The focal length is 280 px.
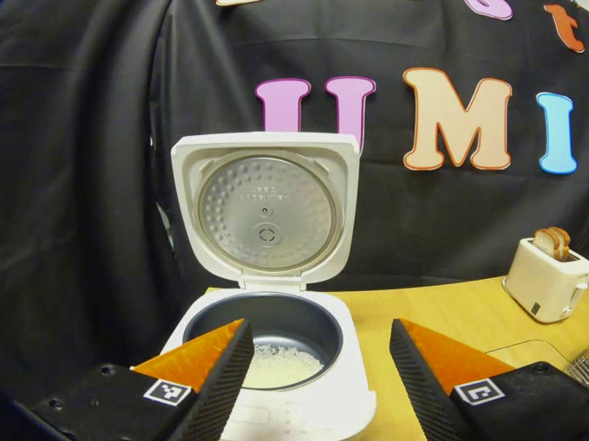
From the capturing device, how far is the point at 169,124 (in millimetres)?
595

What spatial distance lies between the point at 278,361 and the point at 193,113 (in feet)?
2.058

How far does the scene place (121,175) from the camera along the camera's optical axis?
54.7 centimetres

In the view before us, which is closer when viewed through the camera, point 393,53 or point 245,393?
point 245,393

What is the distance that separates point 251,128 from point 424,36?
52.5 cm

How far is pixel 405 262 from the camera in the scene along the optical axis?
71.6 centimetres

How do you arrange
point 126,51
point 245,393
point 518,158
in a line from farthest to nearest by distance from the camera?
point 518,158
point 126,51
point 245,393

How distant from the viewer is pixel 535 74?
43.7 centimetres

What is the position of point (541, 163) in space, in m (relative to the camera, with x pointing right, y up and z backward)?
(0.686, 0.173, -0.528)

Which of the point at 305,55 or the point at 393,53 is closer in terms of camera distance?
the point at 393,53

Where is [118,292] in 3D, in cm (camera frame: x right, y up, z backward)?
(-45.2, -21.2, -58.1)

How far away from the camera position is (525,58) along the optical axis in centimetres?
42.7

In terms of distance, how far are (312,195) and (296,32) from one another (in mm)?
548

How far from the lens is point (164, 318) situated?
0.687 metres

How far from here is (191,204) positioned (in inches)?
13.38

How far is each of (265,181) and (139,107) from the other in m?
0.481

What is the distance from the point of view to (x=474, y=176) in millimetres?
598

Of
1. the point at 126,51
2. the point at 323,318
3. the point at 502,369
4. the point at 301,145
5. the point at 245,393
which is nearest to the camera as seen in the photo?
the point at 502,369

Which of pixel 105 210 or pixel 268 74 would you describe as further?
pixel 268 74

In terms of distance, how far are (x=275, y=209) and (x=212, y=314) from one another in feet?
0.598

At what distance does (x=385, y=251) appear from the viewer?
71.4 centimetres

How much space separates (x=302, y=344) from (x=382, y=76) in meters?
0.653

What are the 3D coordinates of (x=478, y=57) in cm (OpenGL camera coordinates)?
(46.1, 47.3, -47.2)
